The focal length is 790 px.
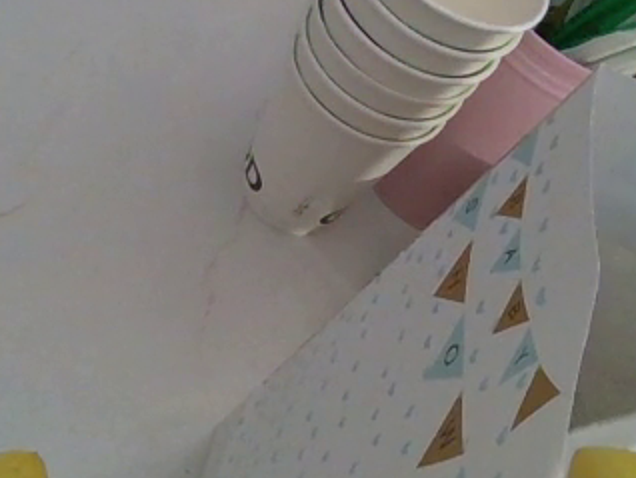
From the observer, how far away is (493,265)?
0.174 metres

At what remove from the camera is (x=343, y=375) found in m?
0.236

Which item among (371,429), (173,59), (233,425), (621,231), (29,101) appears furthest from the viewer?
(173,59)

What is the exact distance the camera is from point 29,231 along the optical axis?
389mm

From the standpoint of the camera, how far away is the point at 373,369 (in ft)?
0.701

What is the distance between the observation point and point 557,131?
177 millimetres

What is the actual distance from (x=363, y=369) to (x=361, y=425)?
2.2 cm

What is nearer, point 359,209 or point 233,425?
point 233,425

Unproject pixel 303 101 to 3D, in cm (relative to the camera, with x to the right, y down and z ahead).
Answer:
(-0.7, -6.5, 37.0)

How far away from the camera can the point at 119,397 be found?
367 mm

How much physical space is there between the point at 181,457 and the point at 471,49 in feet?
0.730

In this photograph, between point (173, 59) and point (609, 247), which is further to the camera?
point (173, 59)

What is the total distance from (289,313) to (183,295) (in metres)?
0.059

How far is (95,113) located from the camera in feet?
1.450

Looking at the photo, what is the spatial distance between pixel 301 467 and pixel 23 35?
33.1 centimetres

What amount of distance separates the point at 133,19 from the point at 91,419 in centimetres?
25.8

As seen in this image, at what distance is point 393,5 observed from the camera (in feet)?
1.008

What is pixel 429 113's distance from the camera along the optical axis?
1.166ft

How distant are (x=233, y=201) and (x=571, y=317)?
1.092ft

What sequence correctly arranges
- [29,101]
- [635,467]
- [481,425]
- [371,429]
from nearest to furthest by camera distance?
[635,467], [481,425], [371,429], [29,101]

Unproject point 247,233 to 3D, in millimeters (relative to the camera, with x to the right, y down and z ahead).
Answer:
(-40, -4, 444)

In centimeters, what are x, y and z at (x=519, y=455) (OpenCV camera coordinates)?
(3.2, 3.4, 12.6)
